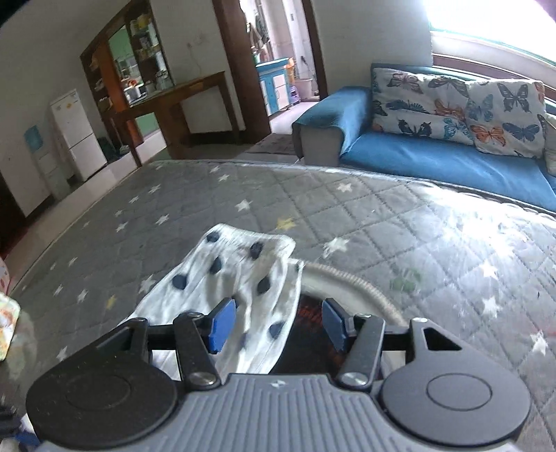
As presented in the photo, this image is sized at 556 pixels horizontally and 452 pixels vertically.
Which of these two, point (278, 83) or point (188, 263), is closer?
point (188, 263)

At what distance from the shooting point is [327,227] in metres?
0.293

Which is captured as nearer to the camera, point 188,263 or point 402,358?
point 402,358

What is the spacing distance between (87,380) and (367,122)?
1.518 m

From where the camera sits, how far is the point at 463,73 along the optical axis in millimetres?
1022

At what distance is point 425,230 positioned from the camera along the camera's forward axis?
0.258 meters

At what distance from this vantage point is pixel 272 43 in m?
3.089

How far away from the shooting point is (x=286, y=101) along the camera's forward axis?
3101 millimetres

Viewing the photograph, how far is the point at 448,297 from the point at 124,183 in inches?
26.75

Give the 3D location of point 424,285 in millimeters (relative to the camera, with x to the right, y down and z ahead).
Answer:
(136, 41, 210)

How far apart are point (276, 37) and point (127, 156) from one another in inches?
116.68

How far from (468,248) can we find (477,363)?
0.234 meters

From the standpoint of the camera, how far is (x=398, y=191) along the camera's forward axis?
1.048 ft

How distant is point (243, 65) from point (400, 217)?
229.1cm

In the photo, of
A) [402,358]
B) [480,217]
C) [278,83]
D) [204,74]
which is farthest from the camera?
[278,83]

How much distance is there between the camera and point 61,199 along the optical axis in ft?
9.444

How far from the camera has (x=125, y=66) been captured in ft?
10.065

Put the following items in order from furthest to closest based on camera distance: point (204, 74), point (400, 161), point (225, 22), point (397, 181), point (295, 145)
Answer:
point (204, 74) → point (225, 22) → point (295, 145) → point (400, 161) → point (397, 181)

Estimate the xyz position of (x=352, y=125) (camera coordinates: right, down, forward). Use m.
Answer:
(0.354, -0.549, 1.098)

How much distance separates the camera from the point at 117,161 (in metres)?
3.288

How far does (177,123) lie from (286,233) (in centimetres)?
262.0

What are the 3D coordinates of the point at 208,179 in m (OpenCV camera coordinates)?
(-0.125, -0.111, 0.444)

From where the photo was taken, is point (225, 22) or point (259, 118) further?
point (259, 118)
